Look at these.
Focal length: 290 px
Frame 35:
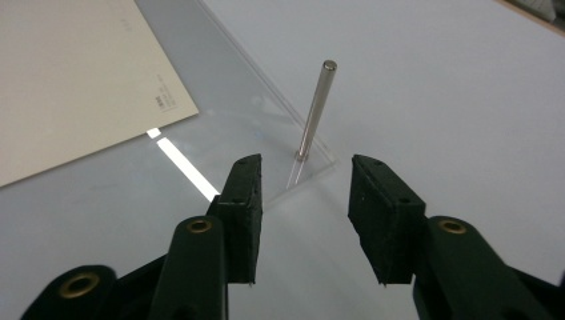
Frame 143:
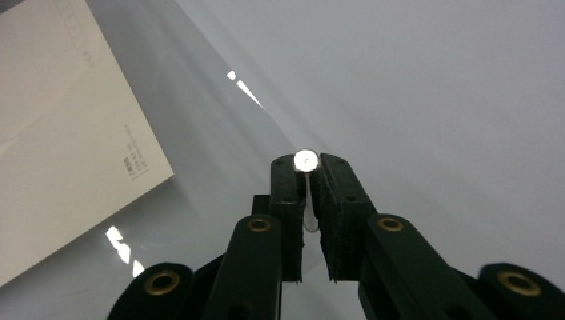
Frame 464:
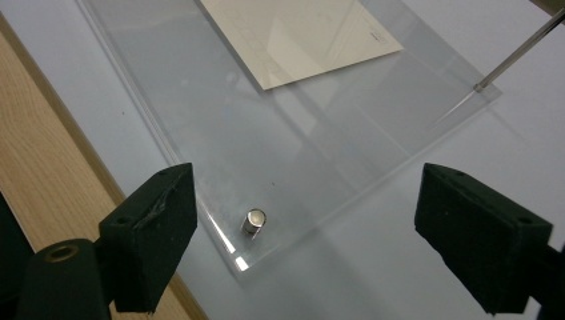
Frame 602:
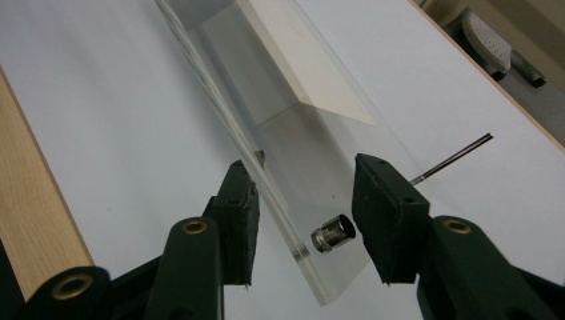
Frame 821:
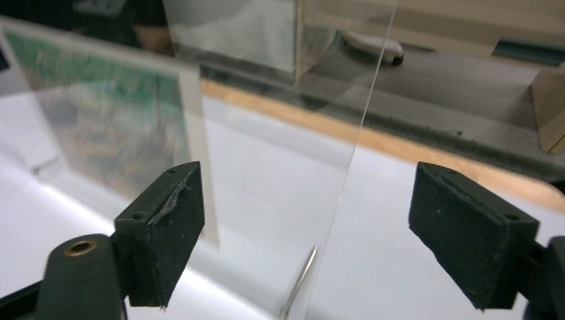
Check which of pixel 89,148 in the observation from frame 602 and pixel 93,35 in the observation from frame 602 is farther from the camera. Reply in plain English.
Pixel 93,35 in the observation from frame 602, I'd say.
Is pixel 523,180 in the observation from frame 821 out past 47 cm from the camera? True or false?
False.
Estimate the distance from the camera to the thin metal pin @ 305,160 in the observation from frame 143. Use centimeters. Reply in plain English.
It's roughly 10.4 cm from the lens.
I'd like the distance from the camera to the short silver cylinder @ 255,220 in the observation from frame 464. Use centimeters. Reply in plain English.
About 12.5 cm.
